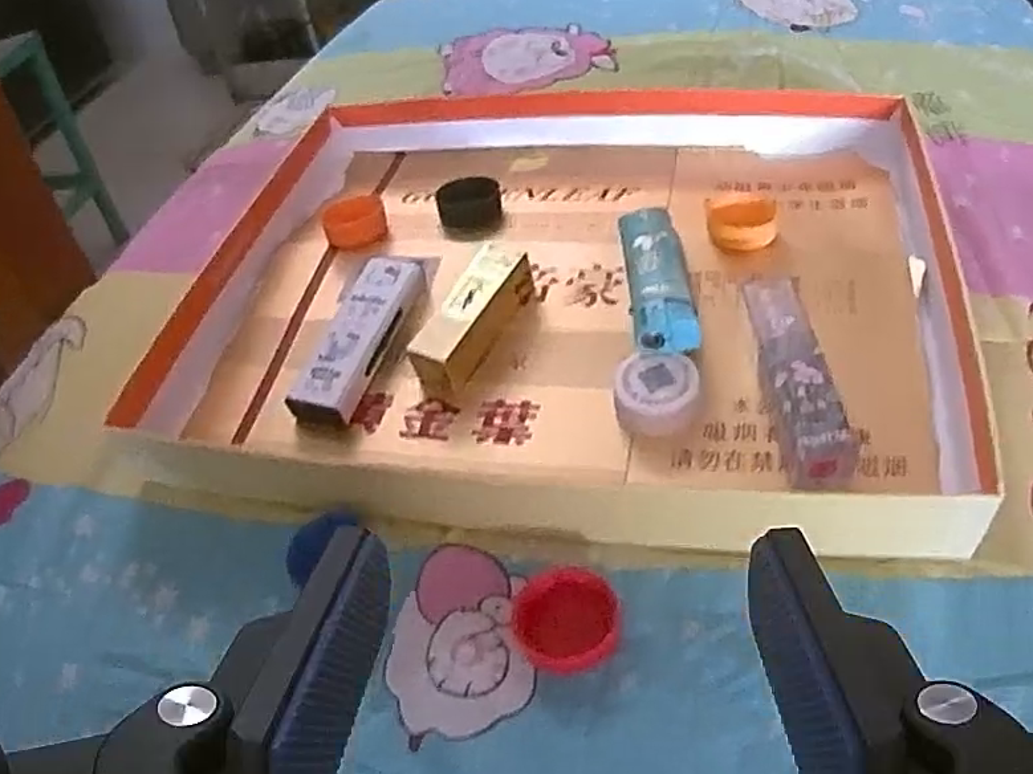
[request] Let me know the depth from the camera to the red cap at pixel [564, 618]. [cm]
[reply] 22.2
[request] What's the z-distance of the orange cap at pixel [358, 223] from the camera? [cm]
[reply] 35.5
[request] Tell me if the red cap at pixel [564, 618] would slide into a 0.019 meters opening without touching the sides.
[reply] no
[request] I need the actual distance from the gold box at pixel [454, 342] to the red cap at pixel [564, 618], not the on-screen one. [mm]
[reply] 110
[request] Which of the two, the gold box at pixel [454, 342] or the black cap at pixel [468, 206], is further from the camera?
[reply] black cap
